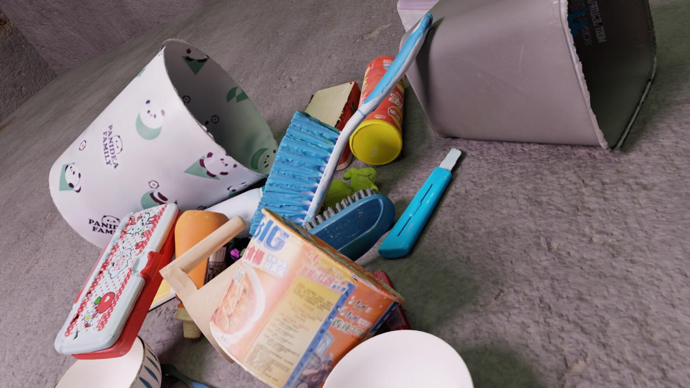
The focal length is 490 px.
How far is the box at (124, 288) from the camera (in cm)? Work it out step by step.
Edge pixels: (163, 204), (80, 354)
Physical size parallel to the image plane ~ 19.6 cm
Size in the image = sqrt((163 - 80)**2 + (354 - 204)**2) = 171 px
Distance = focal length * physical size / size in the image = 490 * 19.6 / 171 = 56.2 cm
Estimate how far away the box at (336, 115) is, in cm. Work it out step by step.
Edge pixels: (349, 81), (337, 170)
Physical size parallel to the image plane ~ 14.1 cm
Size in the image = sqrt((349 - 337)**2 + (170 - 81)**2) = 90 px
Distance = focal length * physical size / size in the image = 490 * 14.1 / 90 = 76.8 cm
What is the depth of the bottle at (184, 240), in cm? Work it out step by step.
Edge pixels: (202, 210), (198, 338)
Physical size parallel to the image plane ~ 15.3 cm
Size in the image = sqrt((202 - 198)**2 + (338 - 210)**2) = 128 px
Distance = focal length * physical size / size in the image = 490 * 15.3 / 128 = 58.6 cm
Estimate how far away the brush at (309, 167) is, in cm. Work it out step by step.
Edge pixels: (426, 14), (295, 223)
Physical size parallel to the image plane ~ 29.0 cm
Size in the image = sqrt((426 - 295)**2 + (223 - 14)**2) = 247 px
Distance = focal length * physical size / size in the image = 490 * 29.0 / 247 = 57.5 cm
